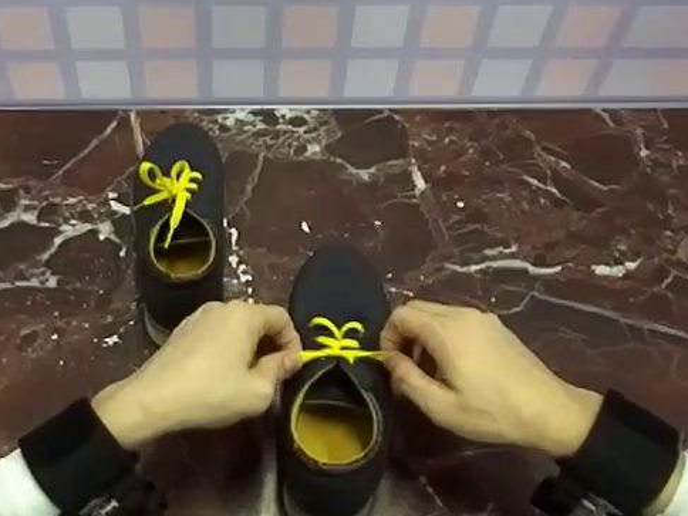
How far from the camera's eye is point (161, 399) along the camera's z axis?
0.466 m

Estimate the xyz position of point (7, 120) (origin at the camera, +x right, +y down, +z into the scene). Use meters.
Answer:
(-0.379, -0.155, 0.801)

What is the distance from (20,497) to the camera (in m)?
0.428

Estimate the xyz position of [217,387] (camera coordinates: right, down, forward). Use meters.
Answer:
(-0.083, 0.085, 0.481)

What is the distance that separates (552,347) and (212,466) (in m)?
0.326

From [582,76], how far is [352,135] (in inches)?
11.59

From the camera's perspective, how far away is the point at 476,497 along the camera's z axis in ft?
1.999

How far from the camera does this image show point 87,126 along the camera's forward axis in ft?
2.656

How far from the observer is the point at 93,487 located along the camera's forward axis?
45.2cm

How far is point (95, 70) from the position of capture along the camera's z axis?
0.831m

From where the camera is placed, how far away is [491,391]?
52.1 centimetres

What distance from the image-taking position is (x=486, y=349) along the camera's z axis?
0.537 m

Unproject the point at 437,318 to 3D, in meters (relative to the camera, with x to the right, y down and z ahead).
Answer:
(0.066, 0.045, 0.559)

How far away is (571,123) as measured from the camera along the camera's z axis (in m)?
0.906
